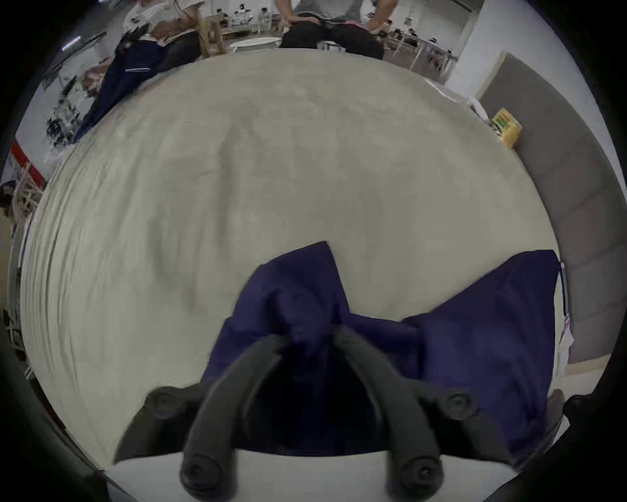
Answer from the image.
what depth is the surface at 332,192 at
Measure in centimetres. 16 centimetres
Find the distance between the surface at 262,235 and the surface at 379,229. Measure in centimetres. 9 centimetres
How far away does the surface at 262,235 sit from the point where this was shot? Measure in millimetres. 138 millimetres
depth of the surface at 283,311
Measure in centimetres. 11 centimetres
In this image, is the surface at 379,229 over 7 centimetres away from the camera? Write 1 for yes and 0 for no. 1
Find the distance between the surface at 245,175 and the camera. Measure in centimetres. 16 centimetres
